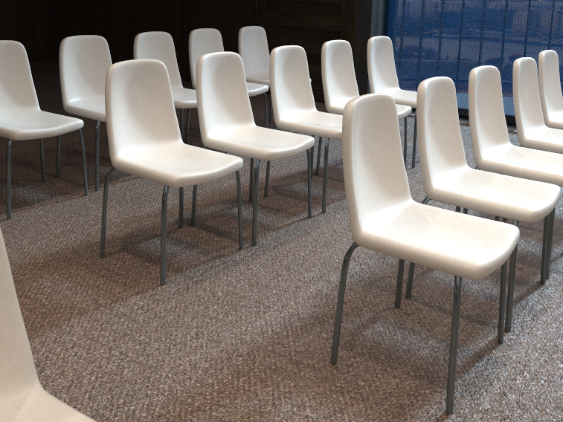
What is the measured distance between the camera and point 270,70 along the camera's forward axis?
12.5 ft

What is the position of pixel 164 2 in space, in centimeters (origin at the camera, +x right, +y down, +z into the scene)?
(-149, -263, 797)

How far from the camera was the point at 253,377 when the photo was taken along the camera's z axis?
89.4 inches

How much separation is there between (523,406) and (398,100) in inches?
112

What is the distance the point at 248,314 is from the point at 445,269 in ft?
2.95

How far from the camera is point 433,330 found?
260 cm

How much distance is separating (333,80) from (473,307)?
2144 millimetres

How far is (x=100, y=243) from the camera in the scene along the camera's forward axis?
10.7ft

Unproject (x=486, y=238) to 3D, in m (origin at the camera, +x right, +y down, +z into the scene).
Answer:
(0.68, 0.09, 2.24)

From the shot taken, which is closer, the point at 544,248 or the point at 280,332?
the point at 280,332

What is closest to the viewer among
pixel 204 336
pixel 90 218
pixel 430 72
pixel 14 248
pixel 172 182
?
pixel 204 336

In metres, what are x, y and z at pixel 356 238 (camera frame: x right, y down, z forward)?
(0.25, 0.09, 2.22)

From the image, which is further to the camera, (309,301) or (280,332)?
(309,301)

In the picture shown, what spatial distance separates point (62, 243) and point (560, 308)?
2263 millimetres

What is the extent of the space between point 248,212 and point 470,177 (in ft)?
4.32

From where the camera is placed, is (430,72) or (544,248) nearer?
(544,248)

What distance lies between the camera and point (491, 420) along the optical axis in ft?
6.95

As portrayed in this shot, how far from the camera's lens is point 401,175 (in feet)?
8.18

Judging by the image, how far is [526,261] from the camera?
10.6ft

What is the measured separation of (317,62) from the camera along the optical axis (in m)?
6.95

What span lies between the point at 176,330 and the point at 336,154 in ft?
8.98

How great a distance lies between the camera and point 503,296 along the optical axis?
2464mm

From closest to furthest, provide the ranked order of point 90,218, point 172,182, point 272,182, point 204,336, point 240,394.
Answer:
point 240,394 → point 204,336 → point 172,182 → point 90,218 → point 272,182
